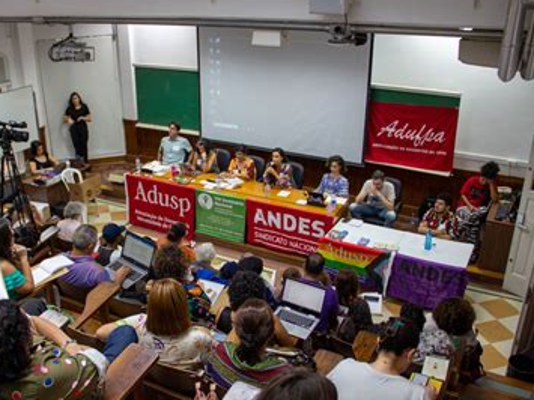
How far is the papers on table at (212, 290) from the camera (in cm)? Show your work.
Opposite edges: (201, 280), (216, 303)
Actual size ≈ 21.7 cm
Size in the image = √((216 − 201)² + (303 − 280)²) = 27 px
Focal length ≈ 590 px
Depth = focal length × actual size / size in the image = 590 × 21.7 / 27 = 474.2 cm
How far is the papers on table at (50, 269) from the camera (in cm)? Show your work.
Opposite edges: (33, 279), (72, 261)
Actual size ≈ 31.0 cm
Size in the image = √((72 − 33)² + (279 − 261)²) = 43 px
Depth = focal length × actual size / size in the image = 590 × 31.0 / 43 = 425.3 cm
